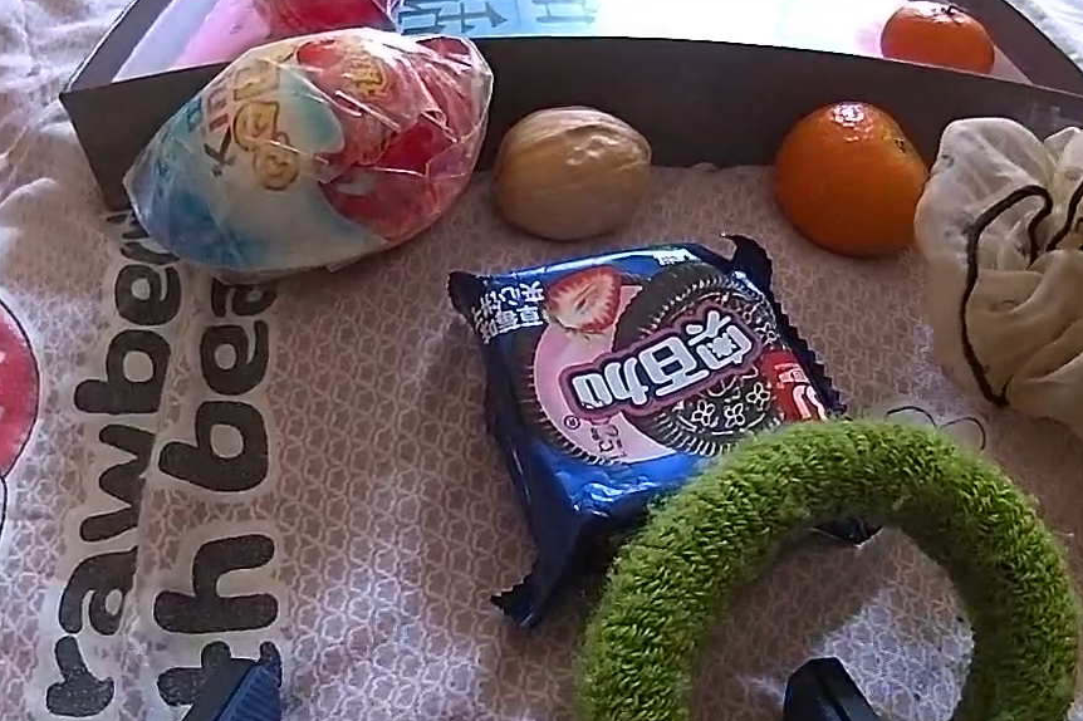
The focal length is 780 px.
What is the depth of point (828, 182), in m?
0.162
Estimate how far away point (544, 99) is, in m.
0.173
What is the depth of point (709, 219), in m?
0.176
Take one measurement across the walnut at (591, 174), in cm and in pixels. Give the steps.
True size ≈ 3.4 cm
Edge pixels: (493, 174), (651, 174)
Size in the image = 651 - 493 = 158 px
